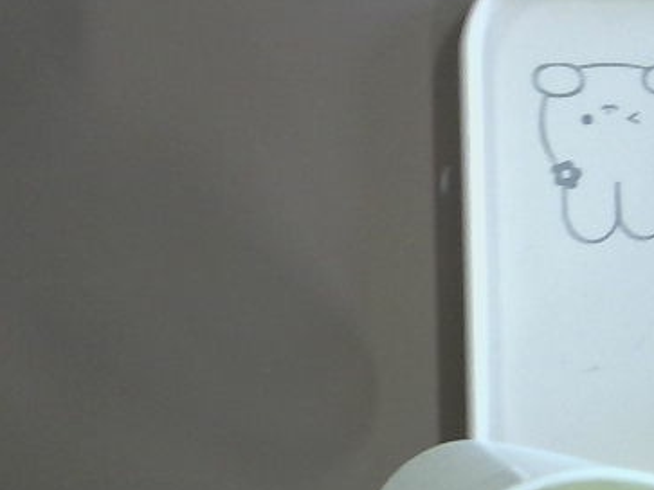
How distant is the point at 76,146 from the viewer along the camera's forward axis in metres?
0.271

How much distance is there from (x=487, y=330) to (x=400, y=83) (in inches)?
3.53

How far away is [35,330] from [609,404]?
19.6 centimetres

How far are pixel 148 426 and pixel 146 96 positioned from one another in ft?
0.354

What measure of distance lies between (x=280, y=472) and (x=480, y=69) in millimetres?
152

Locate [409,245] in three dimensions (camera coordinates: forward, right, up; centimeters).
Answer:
(28.7, 2.8, 0.0)

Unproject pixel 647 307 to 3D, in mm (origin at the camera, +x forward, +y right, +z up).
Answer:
(298, 113, -22)

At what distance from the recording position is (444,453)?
0.245 meters

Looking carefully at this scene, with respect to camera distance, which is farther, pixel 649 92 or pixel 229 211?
pixel 649 92

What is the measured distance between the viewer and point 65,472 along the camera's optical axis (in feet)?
0.883

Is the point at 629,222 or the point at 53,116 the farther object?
the point at 629,222

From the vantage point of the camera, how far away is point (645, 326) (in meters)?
0.298

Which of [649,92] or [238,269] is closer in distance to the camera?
[238,269]

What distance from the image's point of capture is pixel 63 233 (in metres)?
0.270

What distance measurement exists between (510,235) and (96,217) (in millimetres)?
140

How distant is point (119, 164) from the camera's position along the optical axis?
0.273 metres

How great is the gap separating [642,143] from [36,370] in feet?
0.724

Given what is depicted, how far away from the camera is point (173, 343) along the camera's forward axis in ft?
0.902

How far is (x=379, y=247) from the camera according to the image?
0.285 meters

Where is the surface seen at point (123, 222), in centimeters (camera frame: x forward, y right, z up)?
(27.3, -6.7, 0.7)

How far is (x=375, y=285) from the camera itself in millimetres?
285
